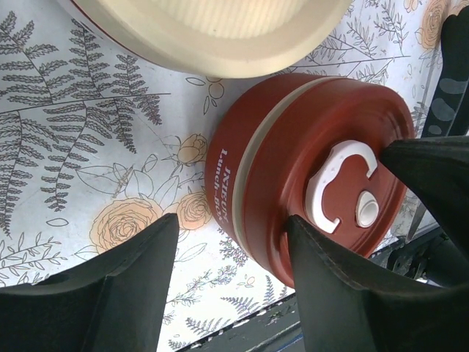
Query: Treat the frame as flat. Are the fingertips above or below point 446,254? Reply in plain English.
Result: In the frame, the fingertips are above point 446,254.
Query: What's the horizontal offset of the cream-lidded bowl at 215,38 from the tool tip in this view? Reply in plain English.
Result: To be in line with the cream-lidded bowl at 215,38, the fingertips should slide 0.5 cm left.
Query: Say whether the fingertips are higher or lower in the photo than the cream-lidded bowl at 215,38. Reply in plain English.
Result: In the photo, the fingertips appear lower than the cream-lidded bowl at 215,38.
